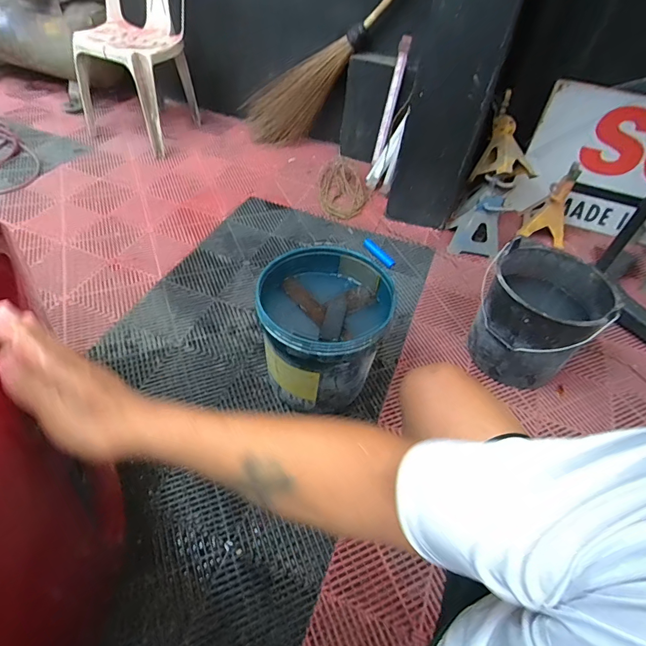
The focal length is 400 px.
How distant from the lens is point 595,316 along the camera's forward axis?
1171 mm

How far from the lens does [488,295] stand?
1117 mm

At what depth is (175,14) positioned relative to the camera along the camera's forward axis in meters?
1.918

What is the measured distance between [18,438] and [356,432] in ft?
0.899

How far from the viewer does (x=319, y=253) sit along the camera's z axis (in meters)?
1.008

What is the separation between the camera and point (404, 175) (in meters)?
1.635

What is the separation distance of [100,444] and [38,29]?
2545 mm

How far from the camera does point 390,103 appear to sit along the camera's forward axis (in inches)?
75.00

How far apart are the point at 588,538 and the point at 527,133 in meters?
2.209

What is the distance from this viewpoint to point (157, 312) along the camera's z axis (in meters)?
1.244

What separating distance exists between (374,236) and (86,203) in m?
1.148

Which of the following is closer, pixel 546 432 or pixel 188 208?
pixel 546 432

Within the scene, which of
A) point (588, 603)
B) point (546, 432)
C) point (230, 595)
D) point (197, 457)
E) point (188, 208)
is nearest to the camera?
point (588, 603)

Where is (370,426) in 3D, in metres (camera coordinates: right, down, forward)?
(0.043, 0.094, 0.364)

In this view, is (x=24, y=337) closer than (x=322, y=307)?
Yes

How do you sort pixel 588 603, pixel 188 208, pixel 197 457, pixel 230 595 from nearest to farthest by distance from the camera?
pixel 588 603, pixel 197 457, pixel 230 595, pixel 188 208

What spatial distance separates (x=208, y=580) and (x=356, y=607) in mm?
296

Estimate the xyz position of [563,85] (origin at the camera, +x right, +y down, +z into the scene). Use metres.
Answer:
(1.130, -1.113, 1.898)

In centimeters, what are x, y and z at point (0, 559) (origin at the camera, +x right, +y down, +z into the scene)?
(-36.8, 26.9, 46.1)

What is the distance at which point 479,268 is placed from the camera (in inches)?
61.78

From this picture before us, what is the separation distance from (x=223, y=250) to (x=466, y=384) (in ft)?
3.582

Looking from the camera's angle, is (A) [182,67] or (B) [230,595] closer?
(B) [230,595]

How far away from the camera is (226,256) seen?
1459mm
